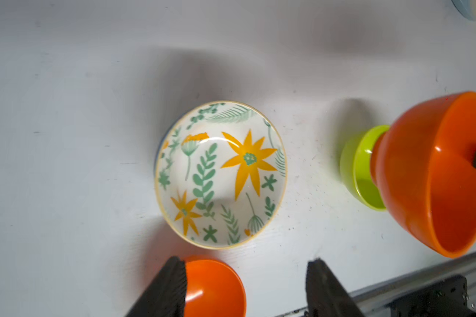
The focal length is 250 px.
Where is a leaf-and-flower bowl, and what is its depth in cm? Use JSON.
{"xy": [220, 173], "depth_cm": 26.3}
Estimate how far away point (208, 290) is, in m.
0.283
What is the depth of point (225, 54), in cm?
31.4
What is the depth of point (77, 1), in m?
0.256
